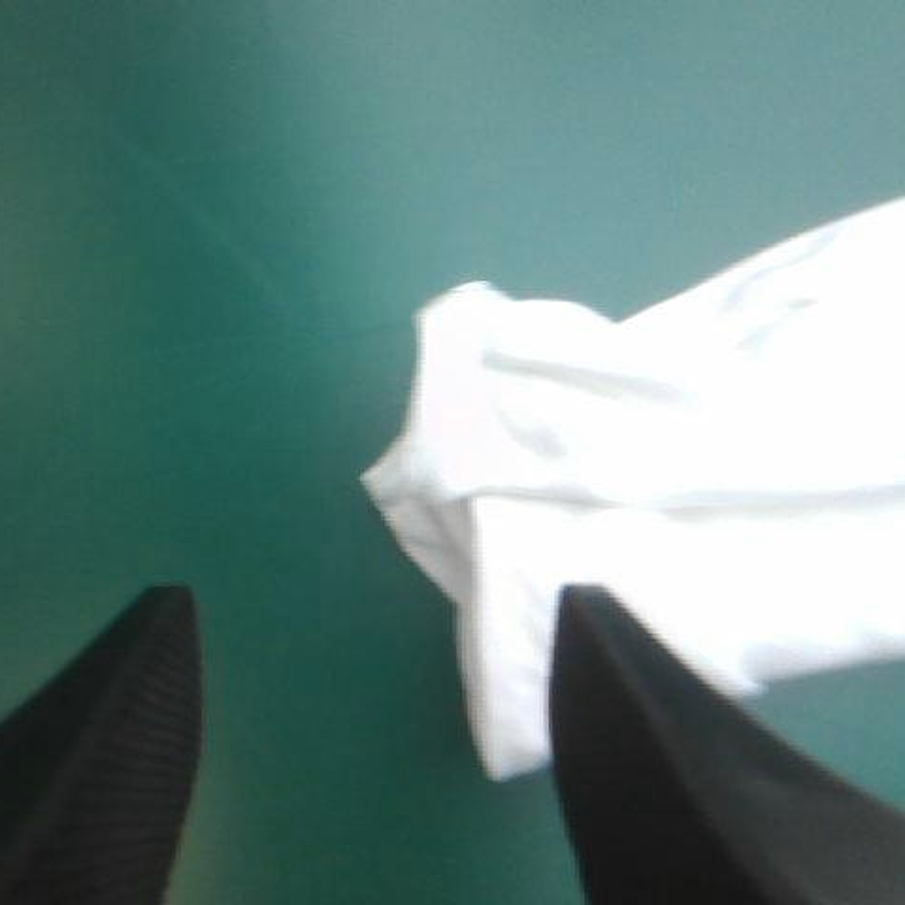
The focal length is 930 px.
**Question:** I need the approach-axis distance from the fingertips to the cloth at <751, 457>. In cm, please. Reply in plain English.
**Answer:** Approximately 12.9cm.

**Question:** The gripper needs to line up with the cloth at <751, 457>; what side-to-side move does that take, in cm? Reply in plain English.
**Answer:** Approximately 10.1cm to the right.

